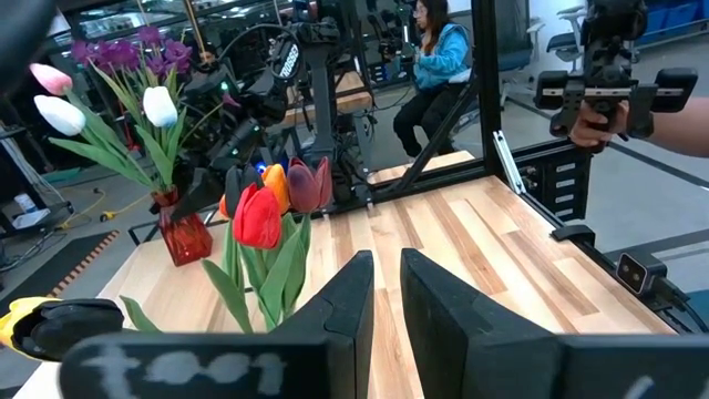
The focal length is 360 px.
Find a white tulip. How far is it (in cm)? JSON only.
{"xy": [158, 106], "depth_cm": 40.7}
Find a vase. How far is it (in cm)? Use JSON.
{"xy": [185, 234], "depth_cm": 50.8}
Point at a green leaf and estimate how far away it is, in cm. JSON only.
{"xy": [233, 297], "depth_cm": 29.6}
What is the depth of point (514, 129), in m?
3.266
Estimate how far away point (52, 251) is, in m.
2.969
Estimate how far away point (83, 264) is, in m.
2.645
